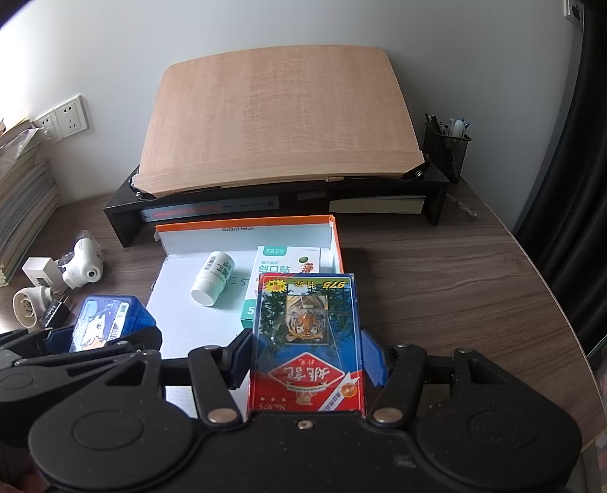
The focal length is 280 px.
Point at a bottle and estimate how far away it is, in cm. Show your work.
Location: (211, 280)
Opposite edges: (198, 302), (227, 254)
Apparent span = √((227 − 198)² + (302 − 254)²) = 56 px
Actual span ≈ 6.0 cm
Depth = focal length × actual span / apparent span = 280 × 6.0 / 56 = 30.0 cm
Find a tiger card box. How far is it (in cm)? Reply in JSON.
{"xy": [306, 365], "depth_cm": 12.3}
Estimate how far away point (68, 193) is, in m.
0.51
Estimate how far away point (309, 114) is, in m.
0.34
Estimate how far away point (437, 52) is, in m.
0.37
